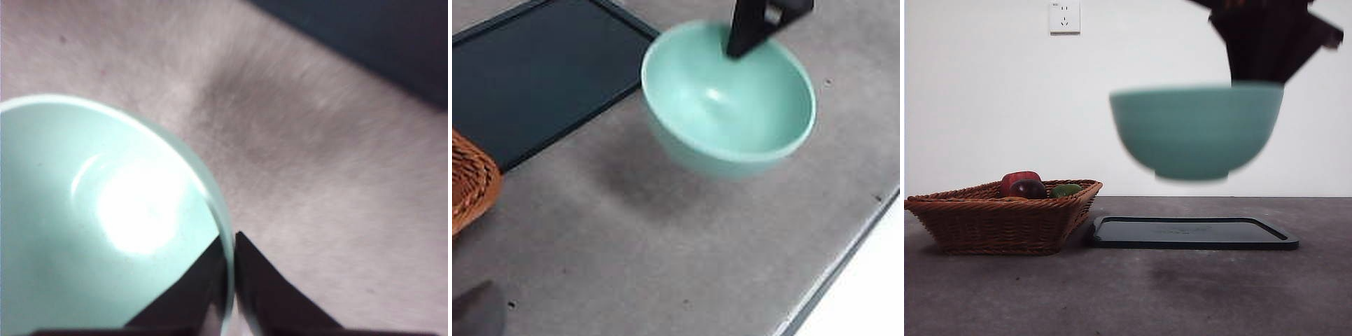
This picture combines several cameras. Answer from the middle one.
What depth does the camera see the point at (585,228) at?
Options: 116 cm | 54 cm

54 cm

What is the distance between the camera and the point at (798,205)?
Options: 7 cm | 57 cm | 14 cm | 29 cm

57 cm

What's the depth to the point at (665,274)?
Options: 52 cm | 26 cm

52 cm

Nearer to camera: the point at (481,239), or the point at (896,129)?
Options: the point at (896,129) | the point at (481,239)

the point at (481,239)

